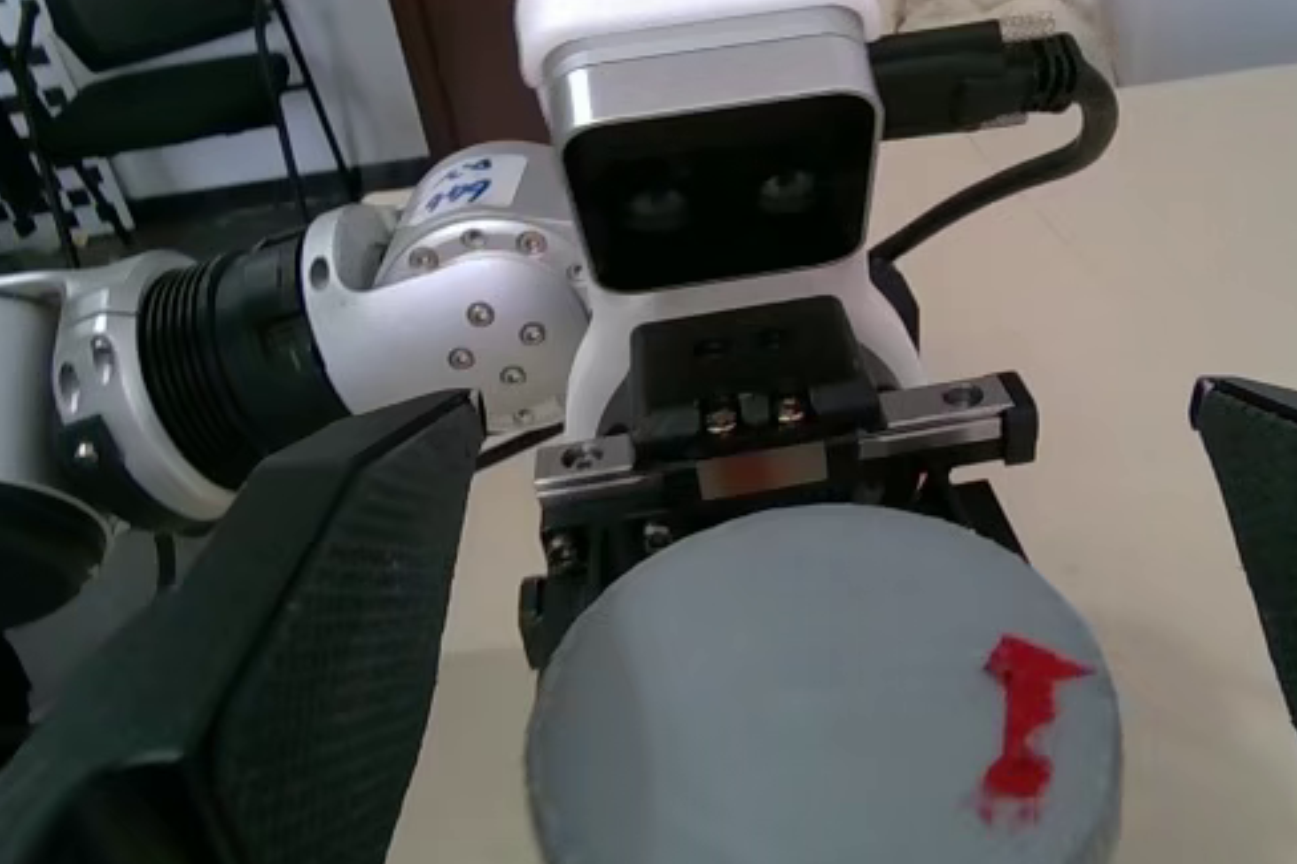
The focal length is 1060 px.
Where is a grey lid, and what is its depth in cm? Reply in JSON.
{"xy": [769, 716], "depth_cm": 7.8}
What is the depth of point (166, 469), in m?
0.23
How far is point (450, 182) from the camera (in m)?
0.24
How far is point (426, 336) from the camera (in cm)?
22.6
